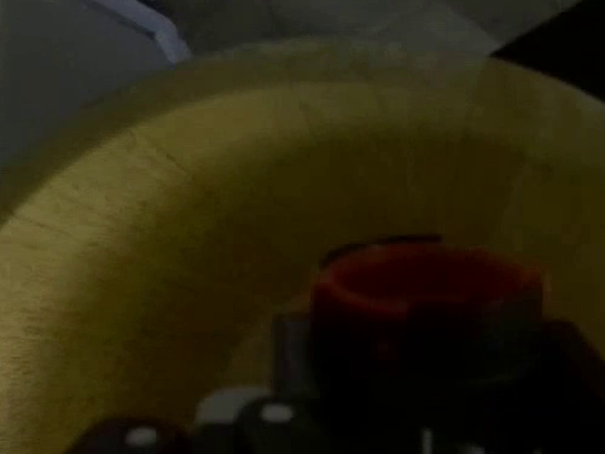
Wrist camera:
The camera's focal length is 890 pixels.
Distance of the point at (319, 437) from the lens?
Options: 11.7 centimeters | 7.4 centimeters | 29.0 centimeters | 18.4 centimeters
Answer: 11.7 centimeters
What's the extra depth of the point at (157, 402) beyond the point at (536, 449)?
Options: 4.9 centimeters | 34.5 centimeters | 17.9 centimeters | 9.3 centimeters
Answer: 9.3 centimeters
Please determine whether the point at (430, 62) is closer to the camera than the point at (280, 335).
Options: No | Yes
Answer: No
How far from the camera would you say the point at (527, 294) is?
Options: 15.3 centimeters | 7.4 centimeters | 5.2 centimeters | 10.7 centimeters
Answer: 15.3 centimeters
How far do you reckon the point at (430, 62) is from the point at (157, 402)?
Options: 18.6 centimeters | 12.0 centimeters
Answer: 12.0 centimeters
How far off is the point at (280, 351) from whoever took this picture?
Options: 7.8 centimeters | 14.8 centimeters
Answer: 14.8 centimeters
